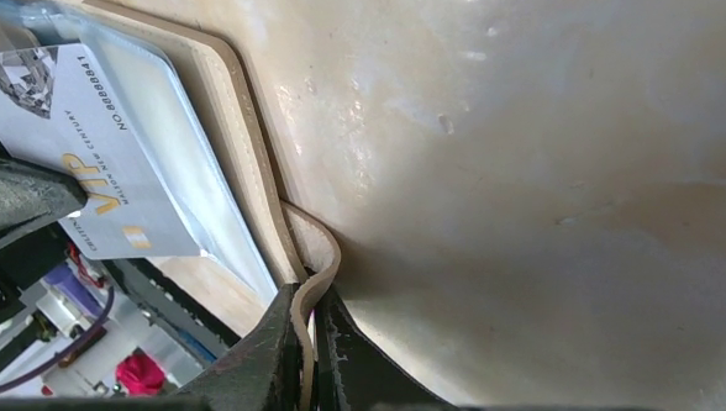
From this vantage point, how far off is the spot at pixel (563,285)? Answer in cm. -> 8.2 cm
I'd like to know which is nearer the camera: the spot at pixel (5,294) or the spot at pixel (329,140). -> the spot at pixel (329,140)
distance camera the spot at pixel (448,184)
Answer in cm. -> 8.4 cm
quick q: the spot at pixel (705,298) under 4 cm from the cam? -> no
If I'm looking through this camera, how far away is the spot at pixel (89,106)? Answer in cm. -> 14.5 cm
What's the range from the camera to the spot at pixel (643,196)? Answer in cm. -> 6.3 cm
